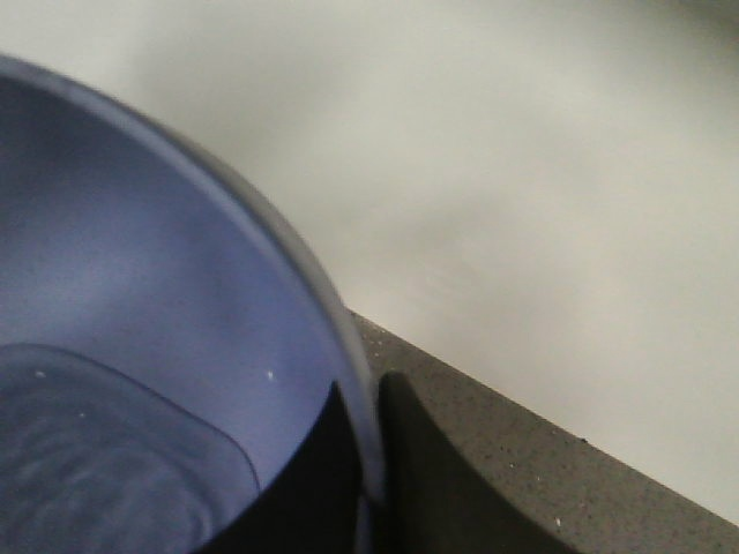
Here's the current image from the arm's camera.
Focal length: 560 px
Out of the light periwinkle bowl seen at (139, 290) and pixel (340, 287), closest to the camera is the light periwinkle bowl seen at (139, 290).
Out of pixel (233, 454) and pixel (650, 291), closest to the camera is pixel (233, 454).
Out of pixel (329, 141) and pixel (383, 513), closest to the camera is pixel (383, 513).
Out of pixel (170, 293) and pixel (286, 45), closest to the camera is pixel (170, 293).
